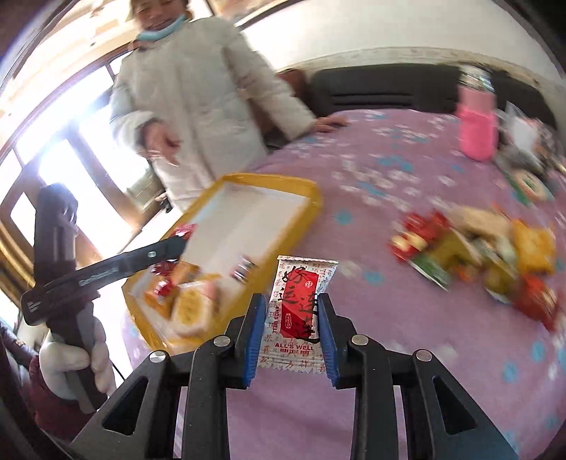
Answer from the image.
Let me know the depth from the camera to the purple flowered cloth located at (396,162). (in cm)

33cm

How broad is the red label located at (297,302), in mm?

17mm

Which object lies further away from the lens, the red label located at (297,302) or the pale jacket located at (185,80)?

the pale jacket

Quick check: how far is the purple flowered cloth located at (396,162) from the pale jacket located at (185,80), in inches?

21in

